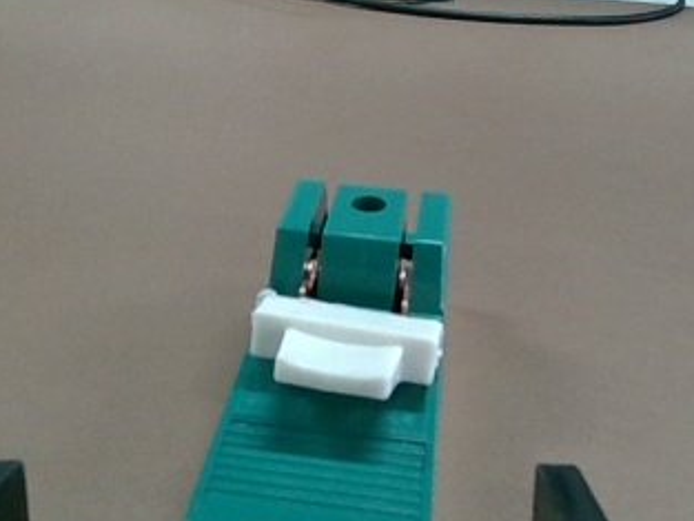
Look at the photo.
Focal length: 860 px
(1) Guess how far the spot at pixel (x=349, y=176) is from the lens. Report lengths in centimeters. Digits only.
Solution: 33.6
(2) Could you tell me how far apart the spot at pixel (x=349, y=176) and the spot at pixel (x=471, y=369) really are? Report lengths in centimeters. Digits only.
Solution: 12.3
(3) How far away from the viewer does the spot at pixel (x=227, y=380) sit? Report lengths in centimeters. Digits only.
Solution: 22.9
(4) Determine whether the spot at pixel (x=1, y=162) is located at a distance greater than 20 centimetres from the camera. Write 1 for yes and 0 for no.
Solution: 1
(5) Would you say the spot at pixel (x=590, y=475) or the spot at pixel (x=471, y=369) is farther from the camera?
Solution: spot at pixel (x=471, y=369)
